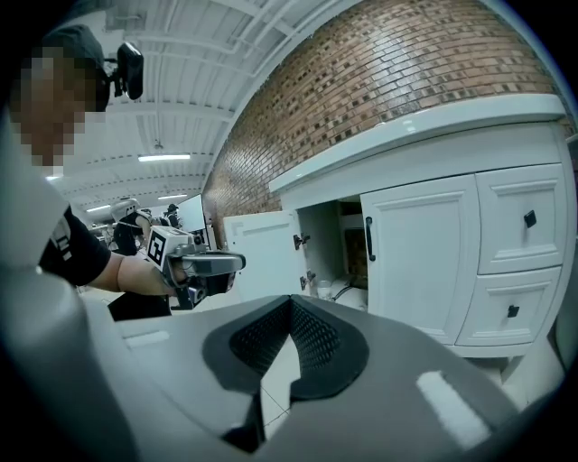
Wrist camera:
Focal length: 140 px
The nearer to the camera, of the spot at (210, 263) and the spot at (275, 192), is the spot at (210, 263).
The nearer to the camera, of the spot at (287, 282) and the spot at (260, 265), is the spot at (260, 265).
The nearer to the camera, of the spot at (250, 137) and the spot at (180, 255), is the spot at (180, 255).
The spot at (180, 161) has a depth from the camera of 2.561 m.
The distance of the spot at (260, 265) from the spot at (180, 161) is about 3.742 m.
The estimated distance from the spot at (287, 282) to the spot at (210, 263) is 0.376 m.
